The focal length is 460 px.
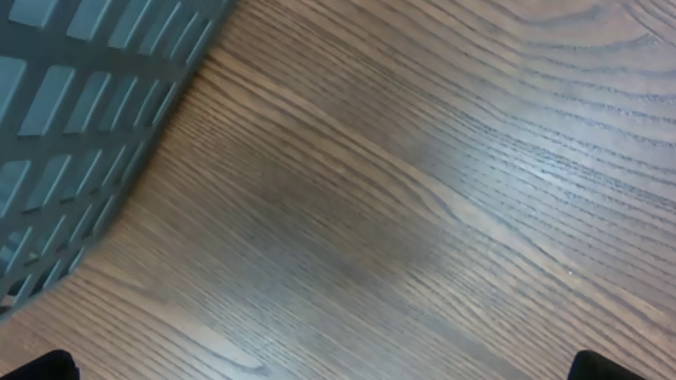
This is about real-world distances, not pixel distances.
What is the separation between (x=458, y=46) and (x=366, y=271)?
0.462 ft

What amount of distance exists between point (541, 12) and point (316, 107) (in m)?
0.133

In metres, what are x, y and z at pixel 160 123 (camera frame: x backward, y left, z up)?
(-0.278, 0.109, 0.041)

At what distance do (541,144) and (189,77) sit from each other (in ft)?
0.687

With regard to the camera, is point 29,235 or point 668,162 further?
point 668,162

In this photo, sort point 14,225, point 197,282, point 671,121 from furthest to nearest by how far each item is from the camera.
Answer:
point 197,282 → point 671,121 → point 14,225

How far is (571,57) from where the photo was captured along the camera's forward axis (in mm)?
260

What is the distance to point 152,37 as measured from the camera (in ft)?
0.690

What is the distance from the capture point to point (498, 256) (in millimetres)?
275

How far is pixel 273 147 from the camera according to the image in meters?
0.283

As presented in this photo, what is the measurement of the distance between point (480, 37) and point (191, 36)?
0.518 feet

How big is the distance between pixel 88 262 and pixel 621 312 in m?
0.338

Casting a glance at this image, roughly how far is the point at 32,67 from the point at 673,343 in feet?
1.124

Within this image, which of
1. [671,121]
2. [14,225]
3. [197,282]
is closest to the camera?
[14,225]

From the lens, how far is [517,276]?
0.275 metres

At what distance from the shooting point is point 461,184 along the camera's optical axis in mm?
273

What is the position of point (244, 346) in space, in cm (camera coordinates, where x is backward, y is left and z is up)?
(-30.0, 6.3, -10.4)

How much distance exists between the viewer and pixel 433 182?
0.275 m

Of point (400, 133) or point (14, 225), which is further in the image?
point (400, 133)

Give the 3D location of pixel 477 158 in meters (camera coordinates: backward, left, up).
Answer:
(-0.271, -0.080, 0.018)

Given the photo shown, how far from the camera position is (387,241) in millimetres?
281

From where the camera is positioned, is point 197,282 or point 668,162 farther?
point 197,282

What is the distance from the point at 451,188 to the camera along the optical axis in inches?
10.78
